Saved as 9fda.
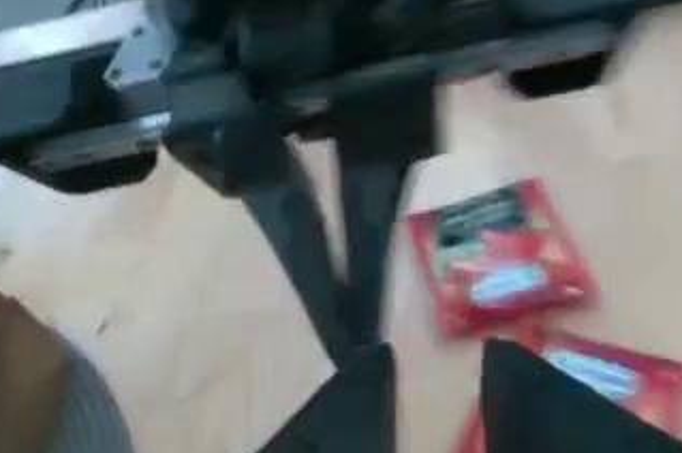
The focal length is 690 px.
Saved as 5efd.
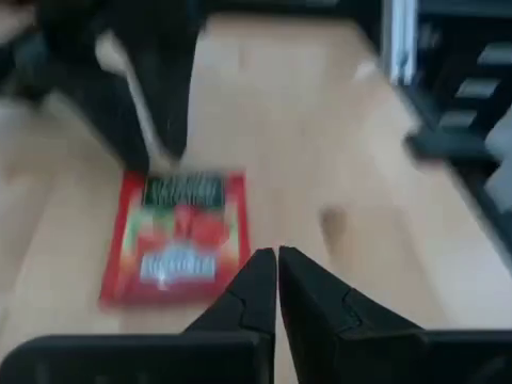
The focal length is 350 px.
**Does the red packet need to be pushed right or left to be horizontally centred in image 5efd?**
right

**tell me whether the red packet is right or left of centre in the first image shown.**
right

